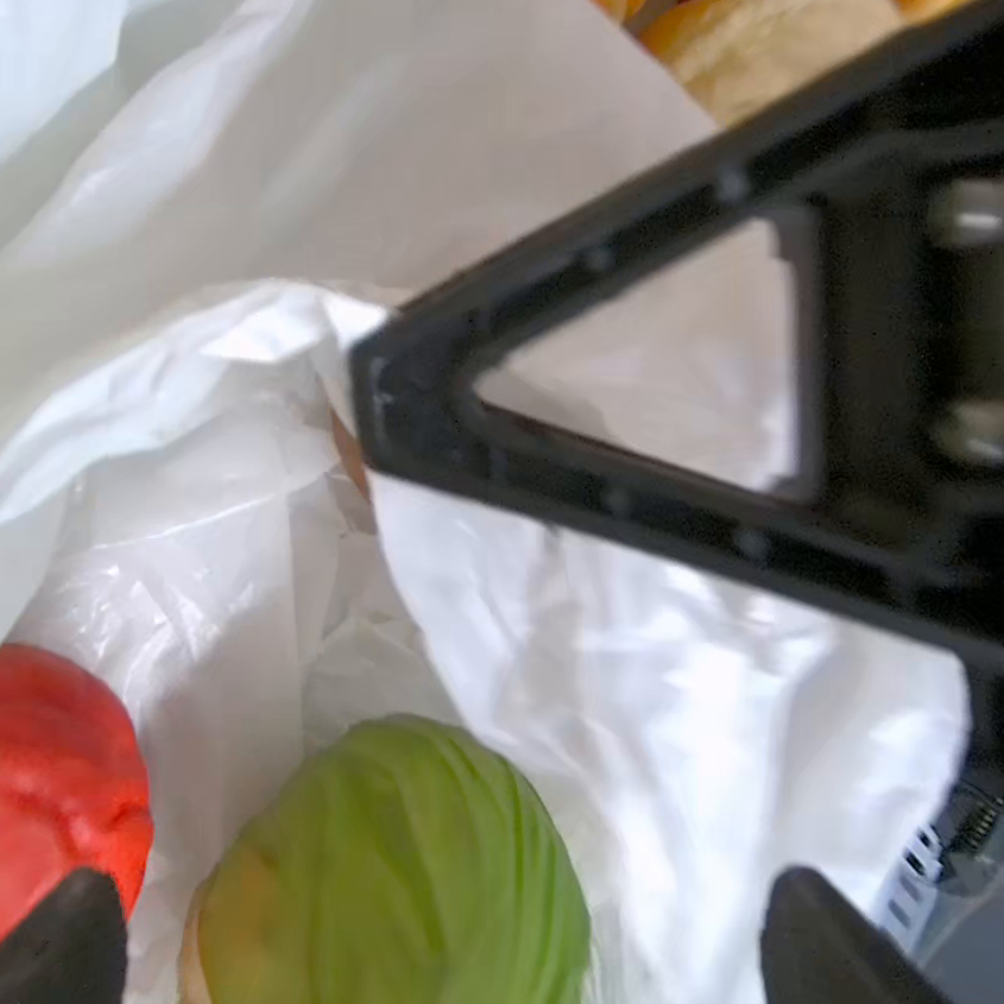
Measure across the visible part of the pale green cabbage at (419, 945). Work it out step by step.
Physical size ~ 8.8 cm
Endpoints: (183, 945), (591, 945)
Apparent size = 591 - 183 = 408 px
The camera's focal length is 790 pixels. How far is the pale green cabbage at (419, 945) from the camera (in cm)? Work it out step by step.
Depth = focal length * physical size / apparent size = 790 * 8.8 / 408 = 17.0 cm
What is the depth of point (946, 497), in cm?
7.9
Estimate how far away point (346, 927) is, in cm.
15.9
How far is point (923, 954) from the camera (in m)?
0.331
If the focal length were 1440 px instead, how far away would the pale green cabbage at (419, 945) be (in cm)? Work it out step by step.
Depth = focal length * physical size / apparent size = 1440 * 8.8 / 408 = 31.1 cm
